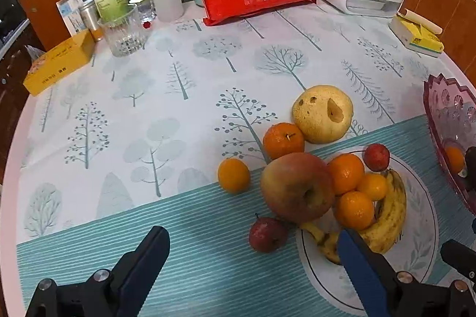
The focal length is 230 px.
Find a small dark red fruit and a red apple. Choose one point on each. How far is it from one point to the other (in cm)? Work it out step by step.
Small dark red fruit: pixel (269, 233), depth: about 19.1 cm
Red apple: pixel (295, 183), depth: about 17.7 cm
Offset in the image plane: about 4.9 cm
Depth offset = 19.1 - 17.7 = 1.4 cm
Total distance = sqrt(offset in the image plane^2 + depth offset^2) = sqrt(4.9^2 + 1.4^2) = 5.1 cm
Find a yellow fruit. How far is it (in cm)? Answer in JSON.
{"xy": [373, 185], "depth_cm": 21.5}
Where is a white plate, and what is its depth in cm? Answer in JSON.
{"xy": [413, 254], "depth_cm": 20.6}
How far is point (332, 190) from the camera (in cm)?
18.9
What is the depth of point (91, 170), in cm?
24.5
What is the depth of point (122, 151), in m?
0.257
